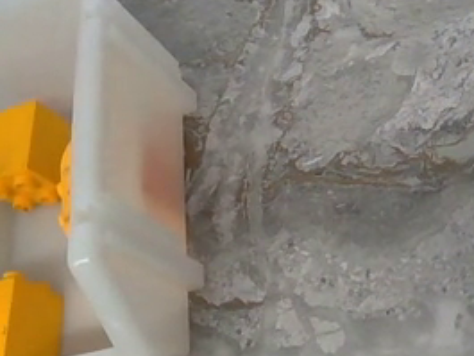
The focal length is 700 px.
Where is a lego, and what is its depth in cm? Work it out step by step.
Pixel: (25, 136)
Edge pixels: (12, 204), (33, 101)
Size in the image = sqrt((33 - 12)^2 + (204 - 101)^2) = 105 px
Actual size ≈ 5.1 cm
Depth = focal length * actual size / size in the image = 700 * 5.1 / 105 = 34.0 cm
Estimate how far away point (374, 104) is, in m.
0.300
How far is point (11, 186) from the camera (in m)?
0.328
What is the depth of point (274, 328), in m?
0.277
